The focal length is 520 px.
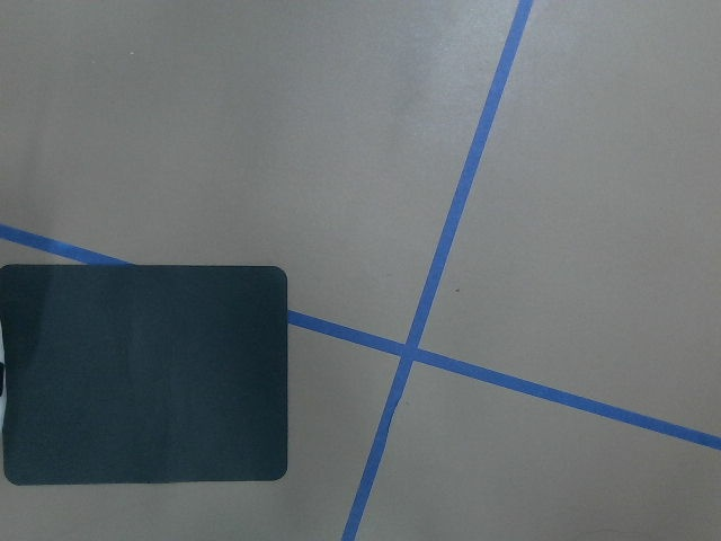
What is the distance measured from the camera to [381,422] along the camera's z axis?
40.4 cm

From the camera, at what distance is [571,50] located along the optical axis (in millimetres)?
393

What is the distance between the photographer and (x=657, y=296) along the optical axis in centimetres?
41.3

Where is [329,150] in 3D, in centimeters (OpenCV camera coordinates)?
(-2.3, -8.8, 38.6)

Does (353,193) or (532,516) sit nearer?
(353,193)

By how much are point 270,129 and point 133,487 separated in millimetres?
290

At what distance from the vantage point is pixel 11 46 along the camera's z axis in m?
0.365

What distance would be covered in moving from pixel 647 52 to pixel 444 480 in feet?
1.207

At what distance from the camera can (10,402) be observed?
0.382 m

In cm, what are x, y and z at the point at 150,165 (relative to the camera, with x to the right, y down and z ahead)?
(-15.3, -7.5, 37.8)

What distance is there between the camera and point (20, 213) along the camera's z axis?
0.374 metres

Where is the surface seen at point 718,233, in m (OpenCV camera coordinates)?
(0.285, -0.028, 0.412)

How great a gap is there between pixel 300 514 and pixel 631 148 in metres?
0.384

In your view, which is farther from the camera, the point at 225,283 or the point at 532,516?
the point at 532,516

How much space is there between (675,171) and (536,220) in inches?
4.62

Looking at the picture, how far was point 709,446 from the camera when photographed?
0.426 meters

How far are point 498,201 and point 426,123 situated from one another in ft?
0.265

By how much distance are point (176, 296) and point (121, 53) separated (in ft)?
0.586

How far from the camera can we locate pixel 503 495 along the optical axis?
1.364ft

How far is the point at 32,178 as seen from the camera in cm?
37.2

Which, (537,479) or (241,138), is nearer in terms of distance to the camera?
(241,138)
